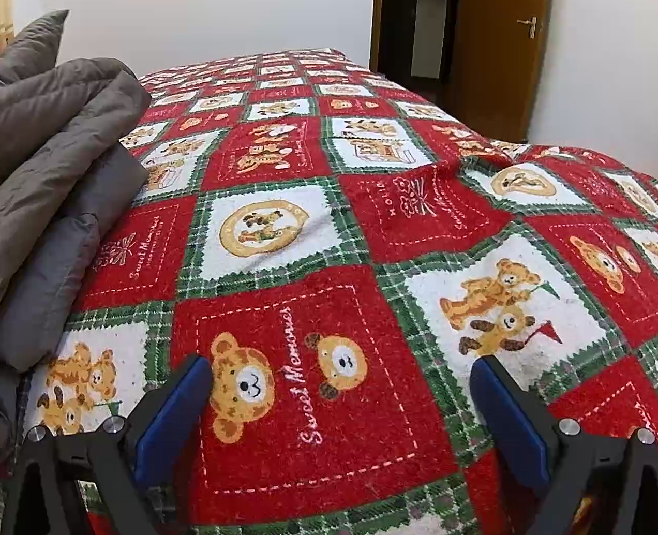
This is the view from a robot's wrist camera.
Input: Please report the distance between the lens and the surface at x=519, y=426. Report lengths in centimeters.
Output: 6.7 cm
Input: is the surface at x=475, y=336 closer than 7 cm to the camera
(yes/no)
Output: No
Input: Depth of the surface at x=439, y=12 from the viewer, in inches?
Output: 112.6 in
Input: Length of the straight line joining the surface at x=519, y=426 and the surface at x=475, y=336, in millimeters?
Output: 51 mm
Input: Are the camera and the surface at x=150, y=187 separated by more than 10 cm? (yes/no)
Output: Yes
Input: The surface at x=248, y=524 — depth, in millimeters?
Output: 70 mm
